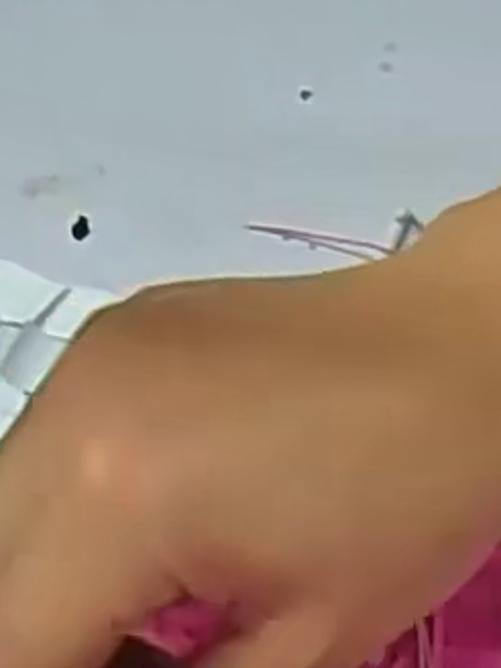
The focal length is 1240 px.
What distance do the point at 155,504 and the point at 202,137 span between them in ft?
0.855

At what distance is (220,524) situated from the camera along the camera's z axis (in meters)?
0.197

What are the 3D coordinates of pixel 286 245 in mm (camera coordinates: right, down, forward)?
(12, -27, 399)

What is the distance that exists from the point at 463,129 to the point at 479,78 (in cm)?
1.8

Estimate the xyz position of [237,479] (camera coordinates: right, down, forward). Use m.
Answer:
(-0.002, 0.023, 0.197)

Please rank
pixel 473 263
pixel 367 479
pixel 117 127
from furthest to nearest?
1. pixel 117 127
2. pixel 473 263
3. pixel 367 479

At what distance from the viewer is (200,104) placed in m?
0.442

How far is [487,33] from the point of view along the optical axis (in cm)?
44.6

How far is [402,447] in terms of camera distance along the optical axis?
0.206 m

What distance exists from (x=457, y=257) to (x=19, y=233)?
217 mm

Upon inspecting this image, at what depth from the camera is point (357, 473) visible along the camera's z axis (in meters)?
0.202

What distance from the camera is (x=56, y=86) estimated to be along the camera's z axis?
0.459 m

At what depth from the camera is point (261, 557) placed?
199mm

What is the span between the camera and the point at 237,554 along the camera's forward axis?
0.199 meters

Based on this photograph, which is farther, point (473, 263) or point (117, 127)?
point (117, 127)

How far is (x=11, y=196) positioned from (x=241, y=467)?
24.9 cm

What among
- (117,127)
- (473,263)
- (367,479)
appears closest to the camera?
(367,479)

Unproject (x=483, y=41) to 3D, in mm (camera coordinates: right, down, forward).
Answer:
(82, -101, 444)

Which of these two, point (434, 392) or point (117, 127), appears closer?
point (434, 392)

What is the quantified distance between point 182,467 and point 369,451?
32mm

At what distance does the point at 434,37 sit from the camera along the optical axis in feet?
1.454

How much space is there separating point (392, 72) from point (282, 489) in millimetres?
272
